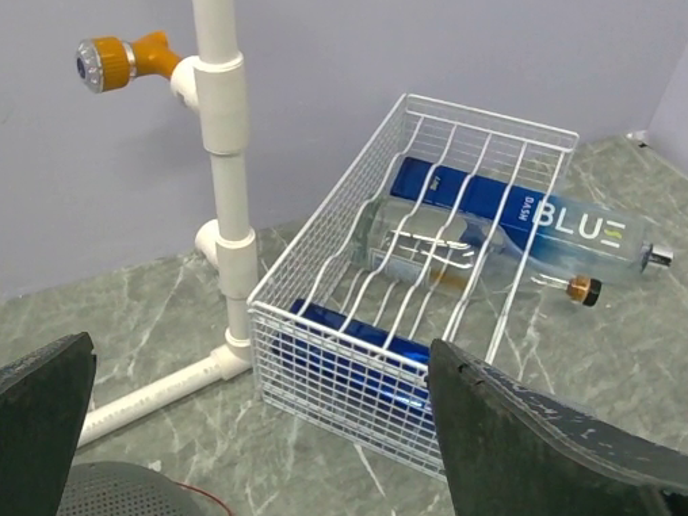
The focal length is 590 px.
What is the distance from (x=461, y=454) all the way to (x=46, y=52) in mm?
544

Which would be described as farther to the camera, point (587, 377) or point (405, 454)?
point (587, 377)

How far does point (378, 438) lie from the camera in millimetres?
518

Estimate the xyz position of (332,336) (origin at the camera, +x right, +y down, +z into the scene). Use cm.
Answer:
(-1.0, 6.0, 44.7)

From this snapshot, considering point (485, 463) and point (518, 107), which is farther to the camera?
point (518, 107)

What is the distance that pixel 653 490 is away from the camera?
64 millimetres

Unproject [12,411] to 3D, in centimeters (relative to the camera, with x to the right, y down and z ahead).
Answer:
(-5.9, 2.7, 9.7)

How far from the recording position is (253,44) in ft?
1.972

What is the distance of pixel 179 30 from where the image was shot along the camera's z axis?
56.1cm

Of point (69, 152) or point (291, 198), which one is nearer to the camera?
point (69, 152)

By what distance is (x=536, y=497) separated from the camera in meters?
0.090

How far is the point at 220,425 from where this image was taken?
0.545 m

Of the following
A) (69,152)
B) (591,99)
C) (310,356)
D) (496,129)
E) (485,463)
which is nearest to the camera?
(485,463)

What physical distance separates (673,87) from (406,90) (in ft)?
1.452

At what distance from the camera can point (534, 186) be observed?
2.709 ft

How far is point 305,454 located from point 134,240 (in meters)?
0.328

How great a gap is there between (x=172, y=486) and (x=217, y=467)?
86mm

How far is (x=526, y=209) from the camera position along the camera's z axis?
2.196 feet

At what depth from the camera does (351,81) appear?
68.1 cm

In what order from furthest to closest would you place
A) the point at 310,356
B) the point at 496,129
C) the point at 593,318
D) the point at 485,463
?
the point at 496,129, the point at 593,318, the point at 310,356, the point at 485,463

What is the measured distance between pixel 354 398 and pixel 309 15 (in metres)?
0.388

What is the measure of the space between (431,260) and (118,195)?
347mm

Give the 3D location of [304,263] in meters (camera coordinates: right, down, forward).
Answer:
(-0.039, 0.005, 0.552)
